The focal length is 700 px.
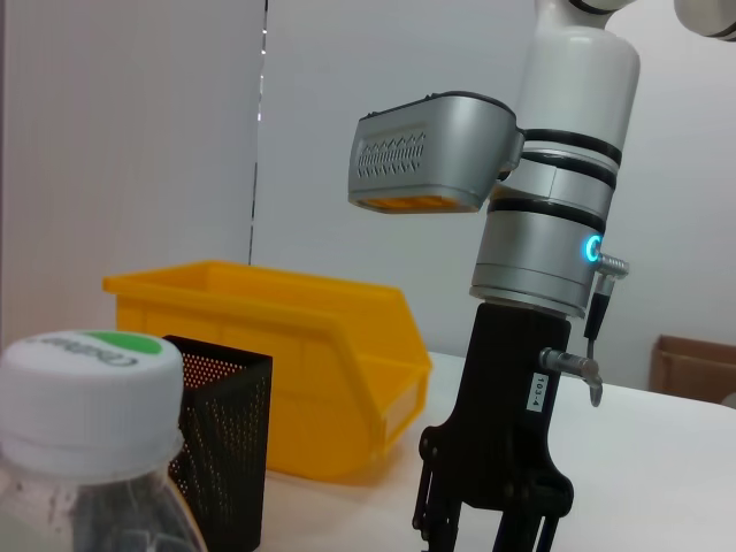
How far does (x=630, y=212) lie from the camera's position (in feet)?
8.002

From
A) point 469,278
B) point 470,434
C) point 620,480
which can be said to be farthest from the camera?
point 469,278

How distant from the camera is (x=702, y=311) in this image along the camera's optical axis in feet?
7.962

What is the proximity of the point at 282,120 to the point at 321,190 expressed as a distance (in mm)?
103

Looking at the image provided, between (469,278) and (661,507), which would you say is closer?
(661,507)

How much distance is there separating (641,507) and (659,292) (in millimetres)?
2138

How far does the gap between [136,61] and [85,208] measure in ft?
0.499

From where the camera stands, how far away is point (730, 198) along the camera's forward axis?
2.342 m

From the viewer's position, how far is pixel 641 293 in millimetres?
2474

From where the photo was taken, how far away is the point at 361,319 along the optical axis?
0.588 meters

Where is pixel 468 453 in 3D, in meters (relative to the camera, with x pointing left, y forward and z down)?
(-0.050, 0.328, 0.081)

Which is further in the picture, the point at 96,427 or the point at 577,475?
the point at 577,475

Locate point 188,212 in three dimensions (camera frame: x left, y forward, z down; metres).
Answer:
(0.193, 0.787, -0.075)

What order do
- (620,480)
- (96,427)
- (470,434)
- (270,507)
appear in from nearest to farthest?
(96,427) < (470,434) < (270,507) < (620,480)

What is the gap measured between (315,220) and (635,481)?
0.516 metres

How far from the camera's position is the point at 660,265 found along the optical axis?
2.441 m

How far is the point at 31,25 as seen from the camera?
54.8cm

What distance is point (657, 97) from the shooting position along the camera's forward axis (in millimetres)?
2351

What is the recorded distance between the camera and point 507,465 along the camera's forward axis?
0.317 meters

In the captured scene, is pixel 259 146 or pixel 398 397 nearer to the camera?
pixel 398 397

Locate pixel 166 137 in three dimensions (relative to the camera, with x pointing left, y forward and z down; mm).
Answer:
(201, 729, -147)

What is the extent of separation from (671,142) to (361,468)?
2202 millimetres

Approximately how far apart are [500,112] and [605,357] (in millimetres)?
2433
